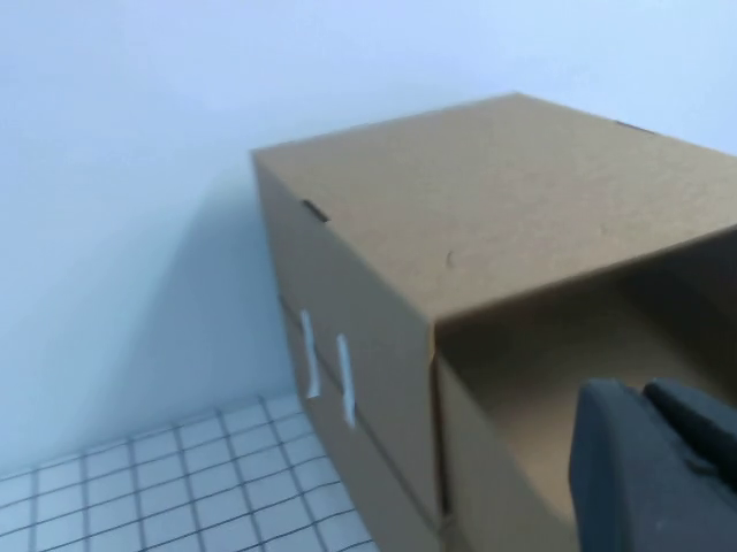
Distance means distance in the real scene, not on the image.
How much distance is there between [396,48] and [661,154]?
21.4 centimetres

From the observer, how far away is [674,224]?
0.30m

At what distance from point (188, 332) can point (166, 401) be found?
2.64 inches

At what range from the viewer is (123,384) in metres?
0.56

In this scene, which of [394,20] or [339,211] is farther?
[394,20]

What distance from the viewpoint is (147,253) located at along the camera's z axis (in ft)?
1.70

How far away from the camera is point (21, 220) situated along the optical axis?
0.48 m

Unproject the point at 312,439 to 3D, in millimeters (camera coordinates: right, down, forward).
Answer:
(-39, 125, 564)

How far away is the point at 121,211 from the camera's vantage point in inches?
19.52

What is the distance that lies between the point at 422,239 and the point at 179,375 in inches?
12.94

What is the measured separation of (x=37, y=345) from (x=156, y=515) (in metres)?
0.15

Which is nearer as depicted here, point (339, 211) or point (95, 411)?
point (339, 211)

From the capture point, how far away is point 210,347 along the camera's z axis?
1.881 feet

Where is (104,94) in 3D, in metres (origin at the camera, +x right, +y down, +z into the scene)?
(-0.166, -0.124, 0.456)

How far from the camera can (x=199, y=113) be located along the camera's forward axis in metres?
0.48

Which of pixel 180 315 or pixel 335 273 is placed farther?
pixel 180 315

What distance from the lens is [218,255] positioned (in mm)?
537

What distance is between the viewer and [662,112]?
0.62 m

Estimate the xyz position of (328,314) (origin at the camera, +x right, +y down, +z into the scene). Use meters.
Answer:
(-0.018, 0.016, 0.384)

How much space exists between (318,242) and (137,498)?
11.21 inches

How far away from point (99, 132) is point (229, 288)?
15.2 centimetres
